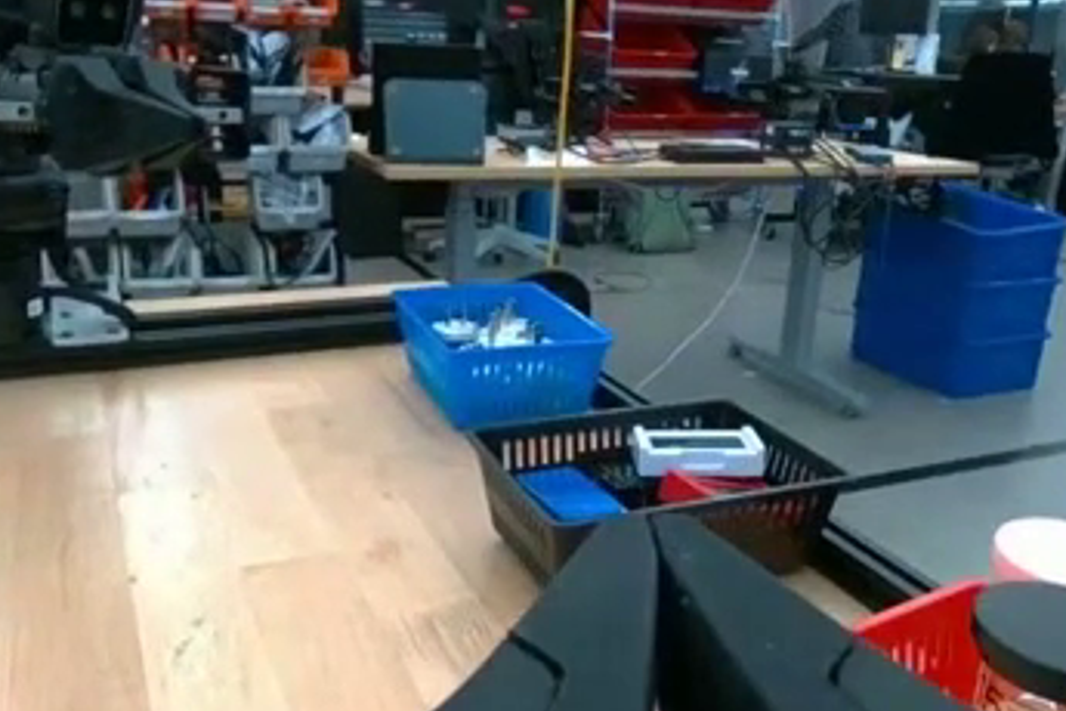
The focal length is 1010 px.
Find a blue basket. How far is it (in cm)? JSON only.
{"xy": [993, 239], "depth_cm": 302.3}
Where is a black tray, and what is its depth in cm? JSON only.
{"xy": [767, 520], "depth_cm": 45.3}
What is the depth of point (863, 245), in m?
3.436
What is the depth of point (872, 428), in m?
2.958
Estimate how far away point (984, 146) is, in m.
3.578
